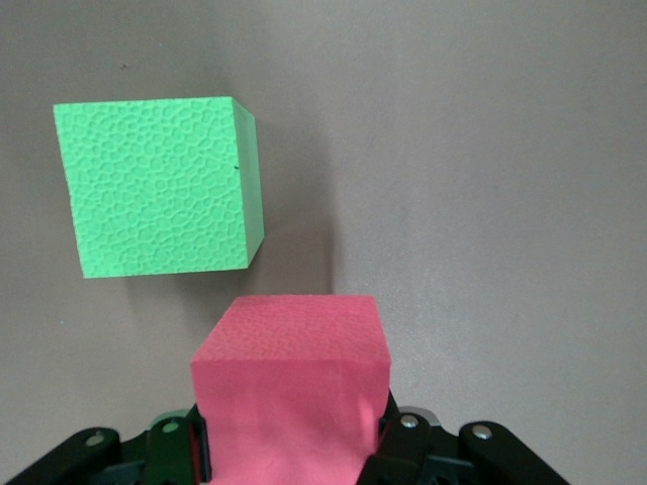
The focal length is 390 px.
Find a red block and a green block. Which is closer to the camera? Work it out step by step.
Red block: pixel (293, 390), depth ~ 11.6 cm
Green block: pixel (157, 187), depth ~ 13.7 cm
Comparison: 11.6 < 13.7
Closer to the camera: red block
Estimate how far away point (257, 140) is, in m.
0.20
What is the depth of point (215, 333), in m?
0.13
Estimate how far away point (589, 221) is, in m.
0.22
